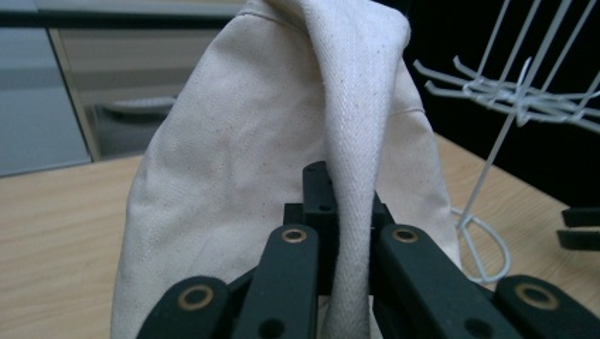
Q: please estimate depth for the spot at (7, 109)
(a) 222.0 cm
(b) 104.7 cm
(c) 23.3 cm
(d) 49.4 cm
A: b
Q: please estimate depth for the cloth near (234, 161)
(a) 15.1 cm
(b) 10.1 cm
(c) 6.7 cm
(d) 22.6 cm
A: a
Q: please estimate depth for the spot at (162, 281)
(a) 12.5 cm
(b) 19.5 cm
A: a
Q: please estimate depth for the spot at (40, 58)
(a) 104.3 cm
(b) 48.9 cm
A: a
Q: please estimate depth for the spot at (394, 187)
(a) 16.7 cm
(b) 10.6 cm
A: a
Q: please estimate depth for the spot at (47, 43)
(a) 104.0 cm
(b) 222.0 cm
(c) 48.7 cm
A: a
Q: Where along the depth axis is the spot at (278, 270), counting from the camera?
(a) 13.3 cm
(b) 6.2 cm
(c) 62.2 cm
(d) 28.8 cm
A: b
